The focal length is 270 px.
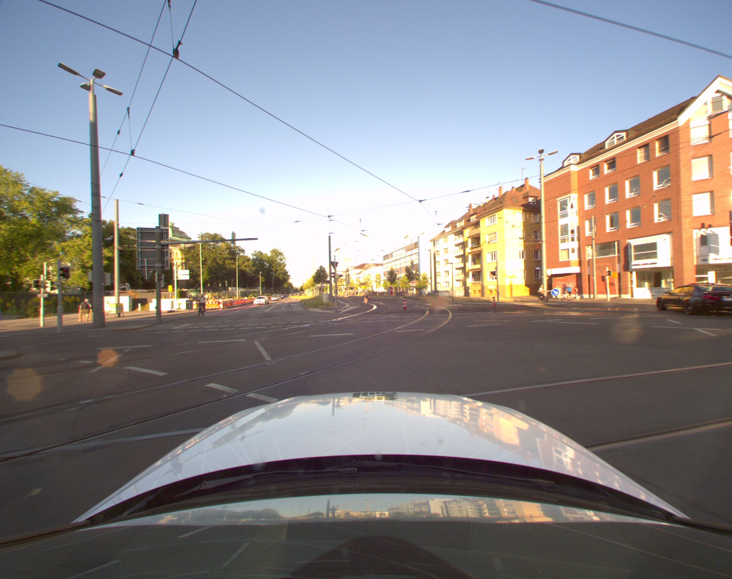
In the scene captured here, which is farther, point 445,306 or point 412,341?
point 445,306

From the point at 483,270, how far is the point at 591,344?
46.9 m

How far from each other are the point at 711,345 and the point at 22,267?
6917 cm

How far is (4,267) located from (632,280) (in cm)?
8330

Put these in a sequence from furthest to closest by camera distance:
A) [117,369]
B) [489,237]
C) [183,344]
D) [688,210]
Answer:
[489,237], [688,210], [183,344], [117,369]

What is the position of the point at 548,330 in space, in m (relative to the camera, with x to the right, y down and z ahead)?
(5.74, 1.38, 8.89)

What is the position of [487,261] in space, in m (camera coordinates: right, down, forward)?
(21.17, -4.66, 49.70)

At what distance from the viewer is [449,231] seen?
6515 cm

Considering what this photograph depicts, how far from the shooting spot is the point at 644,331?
27.0 feet

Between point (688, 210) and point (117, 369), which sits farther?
point (688, 210)

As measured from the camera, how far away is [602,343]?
683cm

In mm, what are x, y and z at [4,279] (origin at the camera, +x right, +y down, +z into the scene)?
(-54795, -1290, 40945)

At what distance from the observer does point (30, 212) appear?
1613 inches

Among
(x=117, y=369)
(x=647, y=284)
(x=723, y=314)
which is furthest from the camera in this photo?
(x=647, y=284)

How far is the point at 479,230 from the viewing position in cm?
5201

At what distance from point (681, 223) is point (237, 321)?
39.2 meters

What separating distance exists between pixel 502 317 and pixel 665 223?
91.1 ft

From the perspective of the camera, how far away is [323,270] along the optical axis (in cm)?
4154

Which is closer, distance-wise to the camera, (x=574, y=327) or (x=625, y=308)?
(x=574, y=327)

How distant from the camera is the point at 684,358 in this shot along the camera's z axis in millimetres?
5474

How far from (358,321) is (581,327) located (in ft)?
29.7

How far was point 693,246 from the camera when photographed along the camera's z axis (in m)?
25.4

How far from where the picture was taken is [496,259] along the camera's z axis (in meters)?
47.9
